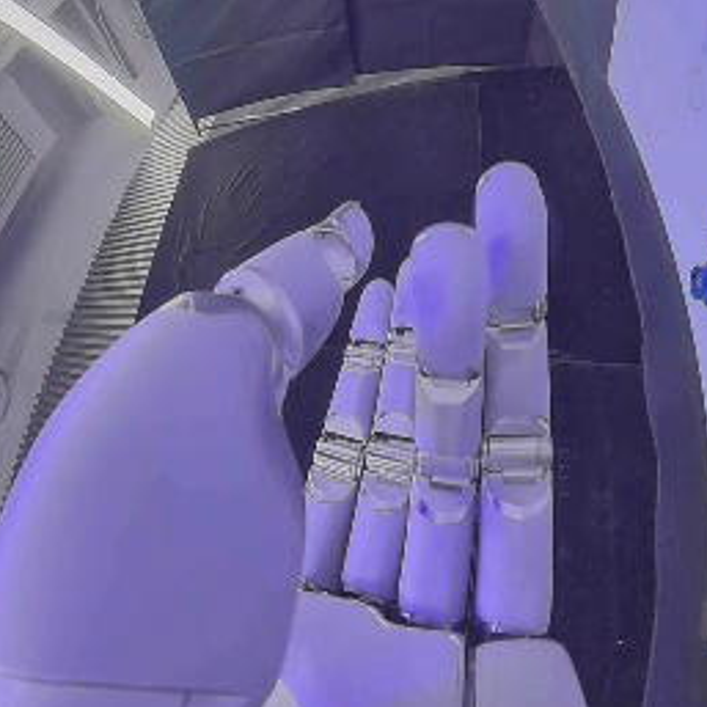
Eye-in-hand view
Not the pixel distance, the real one: how far is pixel (215, 45) from pixel (127, 320), in cm?
88.3
Not the pixel distance, the real one: how far is pixel (144, 196) from pixel (171, 188), in cm?
15.0
Not the pixel distance, the real one: how far is pixel (540, 26) from pixel (584, 320), in cm?
90.3
How far is pixel (171, 188) from me, looking through this camera, in cm?
128.9
What's the range from the camera to pixel (540, 26), in cm?
107.4
